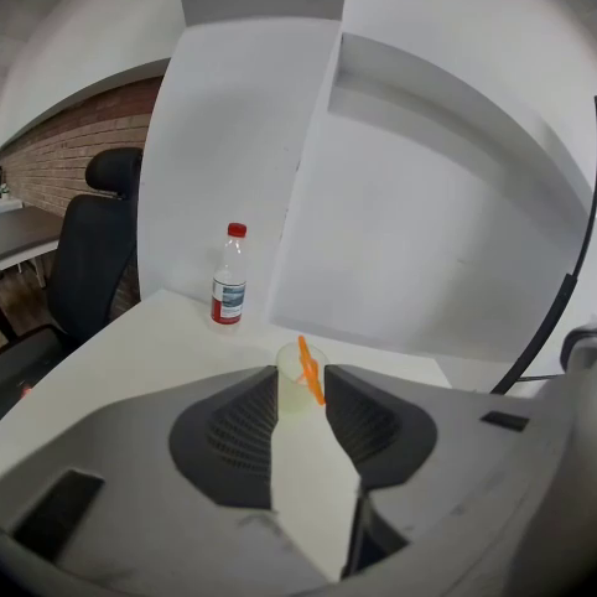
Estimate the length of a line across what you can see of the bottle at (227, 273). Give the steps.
Physical size ≈ 5.5 cm
Edges: (214, 272), (245, 275)
Size in the image = √((245 - 214)² + (275 - 272)²) = 31 px
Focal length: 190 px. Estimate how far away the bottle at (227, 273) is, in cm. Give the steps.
Distance from the camera = focal length · physical size / size in the image = 190 · 5.5 / 31 = 33.7 cm
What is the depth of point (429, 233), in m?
0.463
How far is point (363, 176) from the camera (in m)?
0.441
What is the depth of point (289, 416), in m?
0.235
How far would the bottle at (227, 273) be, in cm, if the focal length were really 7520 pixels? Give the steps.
Distance from the camera = focal length · physical size / size in the image = 7520 · 5.5 / 31 = 1334.2 cm
